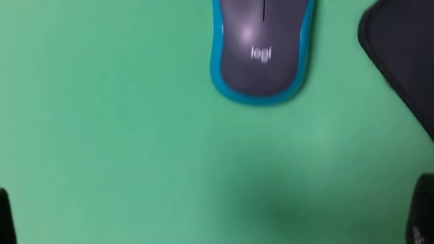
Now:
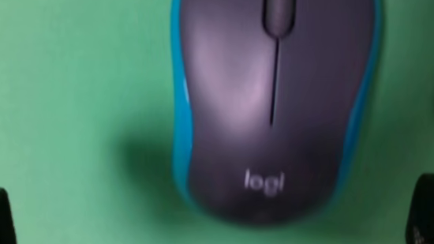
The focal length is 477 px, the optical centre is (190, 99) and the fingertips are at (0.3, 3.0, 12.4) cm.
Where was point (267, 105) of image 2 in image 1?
[261, 12]
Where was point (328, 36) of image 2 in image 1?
out of view
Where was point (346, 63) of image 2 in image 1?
out of view
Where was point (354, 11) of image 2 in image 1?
out of view
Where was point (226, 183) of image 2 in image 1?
[241, 59]
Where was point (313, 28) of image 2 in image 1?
out of view
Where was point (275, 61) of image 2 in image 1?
out of view
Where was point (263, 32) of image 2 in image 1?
out of view
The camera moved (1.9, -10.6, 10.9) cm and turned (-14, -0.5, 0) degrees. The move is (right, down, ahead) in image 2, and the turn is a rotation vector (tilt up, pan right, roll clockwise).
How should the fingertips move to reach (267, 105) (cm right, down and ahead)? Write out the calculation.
Same point in image 1: (261, 12)
Lens distortion: small
Corrected for the turn = (261, 12) rotated by (14, 0.5, 0) degrees = (271, -117)
Disparity in y = -117 - 105 = -222 px
Pixels from centre = -117 - 99 = -216 px
Depth = (focal length · move down - pixels from centre · move ahead) / disparity = (477 · (-10.6) - (-216) · 10.9) / (-222) = (-5056.2 - (-2354.4)) / (-222) = -2701.8 / (-222) = 12.2 cm
Right of the camera = (x - centre x) · depth / focal length = (267 - 190) · 12.2 / 477 = 2.0 cm
Down from the camera = (y - centre y) · depth / focal length = (105 - 99) · 12.2 / 477 = 0.2 cm
From the fingertips = (right, down, depth) - fingertips = (2.0, 0.2, 12.2) - (0.3, 3.0, 12.4) = (1.7, -2.8, -0.2) cm
Between the fingers? no
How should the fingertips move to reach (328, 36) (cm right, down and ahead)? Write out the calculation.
Same point in image 1: out of view, so can't triangulate
Depth ≈ 12.5 cm
Right of the camera = (x - centre x) · depth / focal length = (328 - 190) · 12.5 / 477 = 3.6 cm
Down from the camera = (y - centre y) · depth / focal length = (36 - 99) · 12.5 / 477 = -1.7 cm
From the fingertips = (right, down, depth) - fingertips = (3.6, -1.7, 12.5) - (0.3, 3.0, 12.4) = (3.3, -4.7, 0.1) cm
Between the fingers? no
